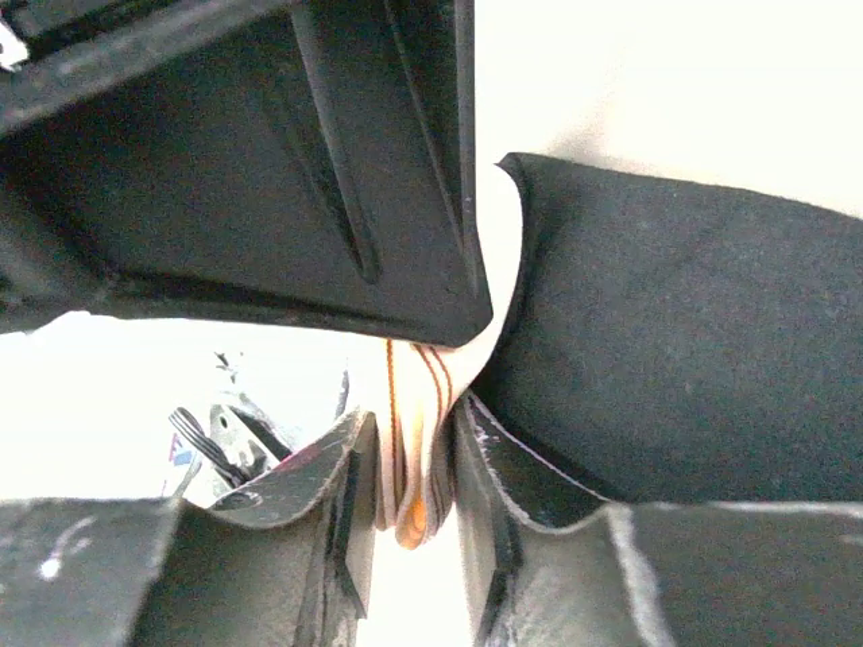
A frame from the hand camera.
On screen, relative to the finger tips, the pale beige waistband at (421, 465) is lower.
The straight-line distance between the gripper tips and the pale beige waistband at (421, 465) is 2.9 centimetres.
